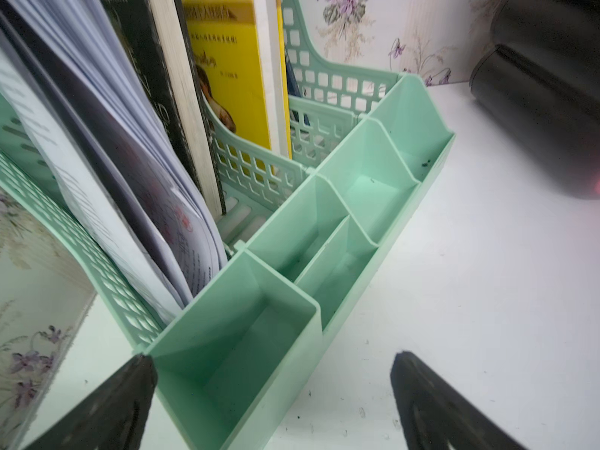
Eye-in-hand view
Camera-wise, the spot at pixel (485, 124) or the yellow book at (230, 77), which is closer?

The yellow book at (230, 77)

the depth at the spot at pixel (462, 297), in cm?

22.4 cm

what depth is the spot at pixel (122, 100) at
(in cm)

9.5 cm

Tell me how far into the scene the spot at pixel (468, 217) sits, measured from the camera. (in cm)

27.0 cm

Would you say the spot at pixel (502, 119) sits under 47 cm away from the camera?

Yes

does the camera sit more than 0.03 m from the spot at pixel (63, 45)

Yes

